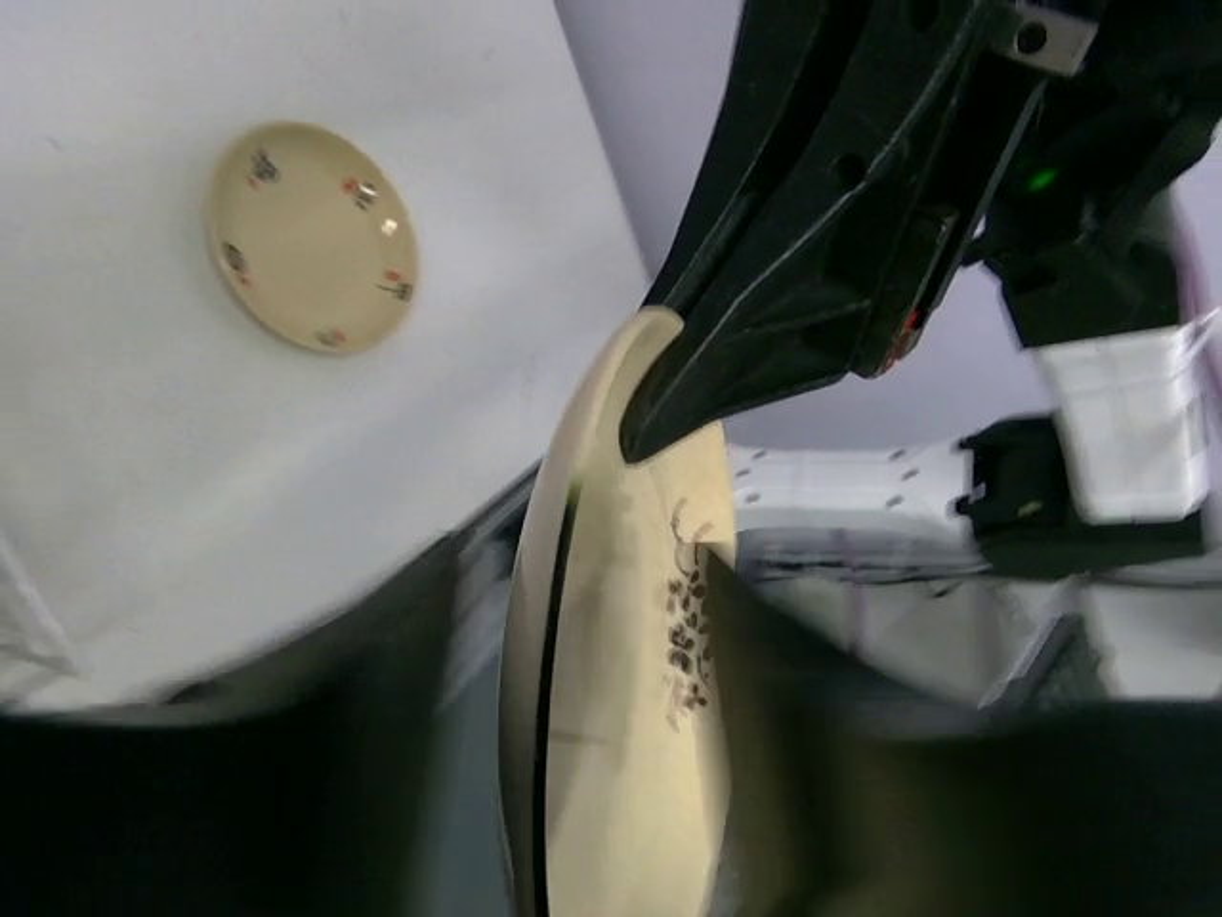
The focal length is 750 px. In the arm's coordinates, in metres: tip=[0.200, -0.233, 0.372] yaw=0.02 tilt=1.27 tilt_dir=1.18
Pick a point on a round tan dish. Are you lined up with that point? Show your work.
Round tan dish: at (312, 239)
Where the gripper would land if lowered vertically: (31, 573)
Error right in the picture ≈ 0.126 m
Error up in the picture ≈ 0.229 m
Picture right, in the arm's axes = (cos(yaw), sin(yaw)) = (cos(0.02), sin(0.02)) = (1.000, 0.020)
Picture up, in the arm's axes = (-sin(yaw), cos(yaw)) = (-0.020, 1.000)
Move = error right × picture right + error up × picture up = 0.126 × (1.000, 0.020) + 0.229 × (-0.020, 1.000) = (0.121, 0.232) m
Target = tip + move = (0.200, -0.233) + (0.121, 0.232) = (0.321, -0.001) m
Distance to move = √(0.121² + 0.232²) = 0.262 m
Lined up (within 0.02 m)? 0.262 ≥ 0.02, so no
